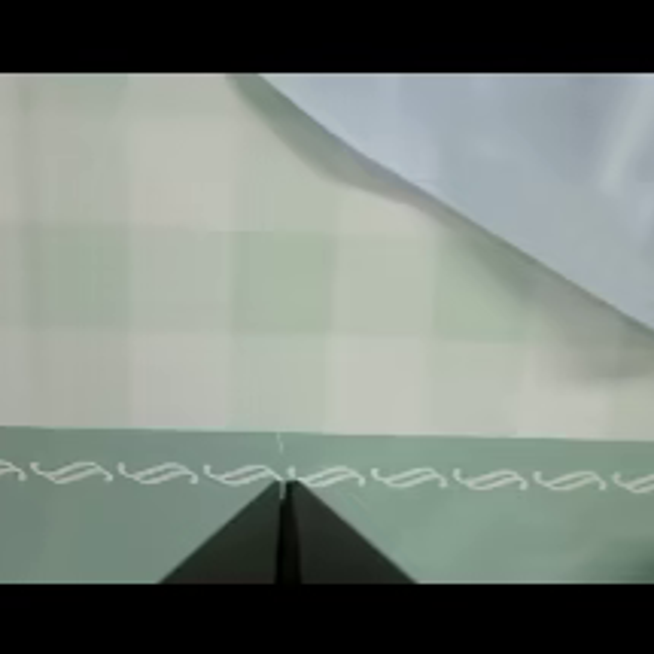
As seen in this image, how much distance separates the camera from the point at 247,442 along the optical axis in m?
0.303

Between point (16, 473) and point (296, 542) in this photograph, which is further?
point (16, 473)

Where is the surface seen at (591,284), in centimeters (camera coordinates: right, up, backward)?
(11.1, 1.8, -30.5)

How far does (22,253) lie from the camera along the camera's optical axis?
270 mm

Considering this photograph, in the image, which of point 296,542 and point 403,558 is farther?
point 403,558

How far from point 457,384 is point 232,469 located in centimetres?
10.6

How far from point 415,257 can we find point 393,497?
11.0 cm

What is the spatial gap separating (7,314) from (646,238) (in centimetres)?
26.4

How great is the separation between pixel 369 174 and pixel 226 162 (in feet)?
0.185

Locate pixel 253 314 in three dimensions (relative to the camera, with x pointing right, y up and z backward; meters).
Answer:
(-0.030, 0.005, -0.289)

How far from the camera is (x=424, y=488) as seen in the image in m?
0.319

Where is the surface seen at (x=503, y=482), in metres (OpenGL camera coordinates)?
(0.081, -0.071, -0.323)

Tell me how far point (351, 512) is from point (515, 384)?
0.305ft

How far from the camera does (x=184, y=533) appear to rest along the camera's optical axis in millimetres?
307

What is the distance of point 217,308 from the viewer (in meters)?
0.286

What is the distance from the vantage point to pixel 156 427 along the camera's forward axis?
295 mm

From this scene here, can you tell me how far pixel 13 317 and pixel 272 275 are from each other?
106 millimetres

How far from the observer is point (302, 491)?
183 mm

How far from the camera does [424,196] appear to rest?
28.6cm

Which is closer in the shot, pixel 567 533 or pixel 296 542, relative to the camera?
pixel 296 542

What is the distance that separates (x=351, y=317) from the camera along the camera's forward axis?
0.295 m
